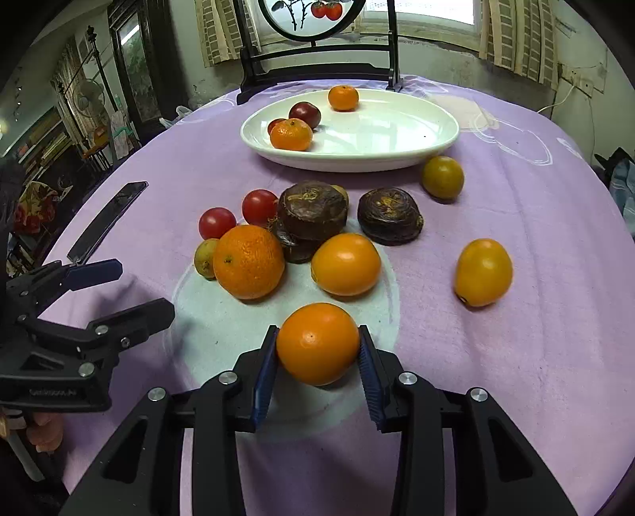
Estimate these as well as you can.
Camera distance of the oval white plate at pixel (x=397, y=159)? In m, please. 0.169 m.
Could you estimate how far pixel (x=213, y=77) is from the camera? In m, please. 1.039 m.
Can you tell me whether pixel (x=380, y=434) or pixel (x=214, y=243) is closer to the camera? Pixel (x=380, y=434).
